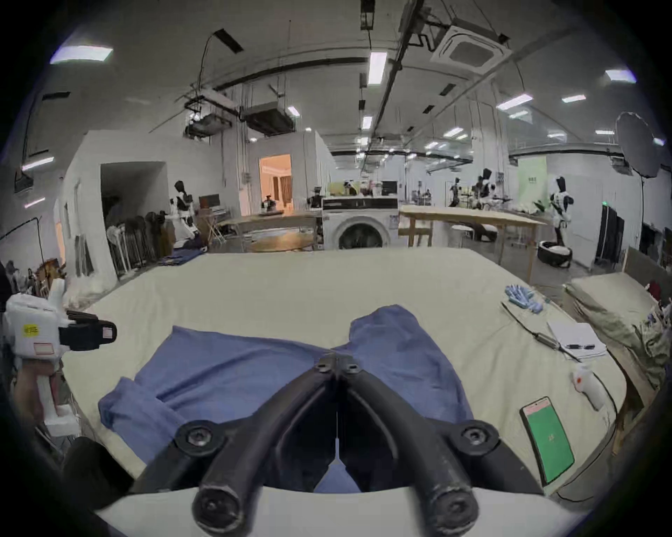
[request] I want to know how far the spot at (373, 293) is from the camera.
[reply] 0.603 m
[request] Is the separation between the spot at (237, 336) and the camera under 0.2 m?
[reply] No
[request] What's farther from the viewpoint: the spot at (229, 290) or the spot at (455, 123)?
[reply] The spot at (455, 123)
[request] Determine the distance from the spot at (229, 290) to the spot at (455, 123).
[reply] 8.265 m
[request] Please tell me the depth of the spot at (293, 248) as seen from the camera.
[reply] 1.746 m
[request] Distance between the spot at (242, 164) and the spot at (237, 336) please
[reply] 6.677 m
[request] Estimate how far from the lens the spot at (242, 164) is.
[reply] 5.357 m
